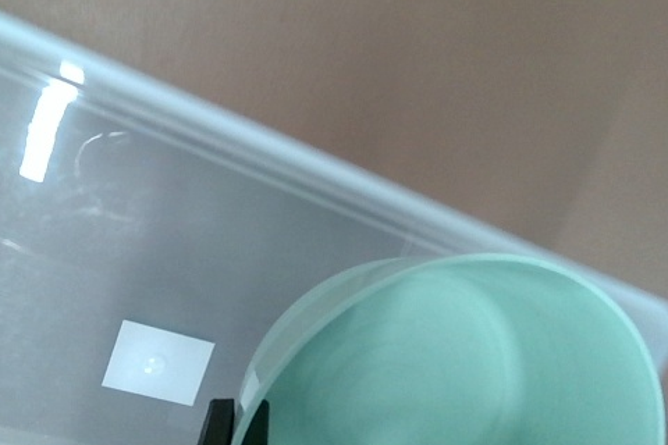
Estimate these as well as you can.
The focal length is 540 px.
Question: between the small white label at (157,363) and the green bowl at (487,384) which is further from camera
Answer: small white label

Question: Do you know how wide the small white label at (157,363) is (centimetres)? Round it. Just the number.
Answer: 4

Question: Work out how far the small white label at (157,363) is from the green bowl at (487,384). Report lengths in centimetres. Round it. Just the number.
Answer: 15

